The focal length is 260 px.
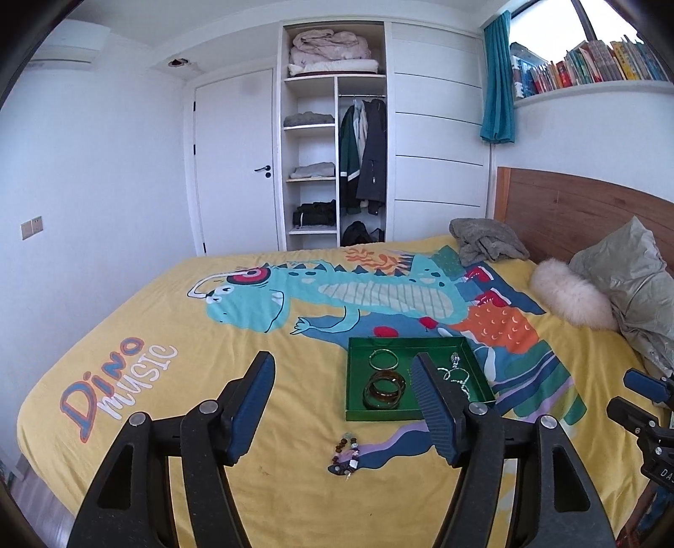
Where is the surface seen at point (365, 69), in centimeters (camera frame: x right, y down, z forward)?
(15.1, -148.2, 130.1)

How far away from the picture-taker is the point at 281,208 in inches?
65.00

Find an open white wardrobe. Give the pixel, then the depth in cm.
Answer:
(337,160), 158.6 cm

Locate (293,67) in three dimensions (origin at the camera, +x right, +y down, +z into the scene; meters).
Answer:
(-0.350, -1.553, 1.323)

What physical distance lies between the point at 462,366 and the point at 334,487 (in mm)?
398

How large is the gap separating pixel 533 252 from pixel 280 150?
1.61 metres

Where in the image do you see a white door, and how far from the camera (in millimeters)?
(236, 168), 2060 millimeters

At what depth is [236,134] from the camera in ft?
6.30

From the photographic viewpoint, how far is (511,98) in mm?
981

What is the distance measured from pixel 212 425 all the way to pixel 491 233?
110.4 cm

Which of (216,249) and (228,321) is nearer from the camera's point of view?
(228,321)

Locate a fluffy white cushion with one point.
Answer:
(568,295)

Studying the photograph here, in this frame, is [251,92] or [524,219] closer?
[524,219]

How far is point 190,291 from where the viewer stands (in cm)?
93.0

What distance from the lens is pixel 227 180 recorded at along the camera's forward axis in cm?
211.0

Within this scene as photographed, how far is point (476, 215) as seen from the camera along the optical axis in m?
1.62

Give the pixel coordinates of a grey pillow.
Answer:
[623, 269]

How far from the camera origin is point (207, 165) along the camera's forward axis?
2.04 m

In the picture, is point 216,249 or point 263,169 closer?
point 263,169

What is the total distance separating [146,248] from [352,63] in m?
2.11

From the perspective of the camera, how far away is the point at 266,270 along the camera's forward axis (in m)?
1.09
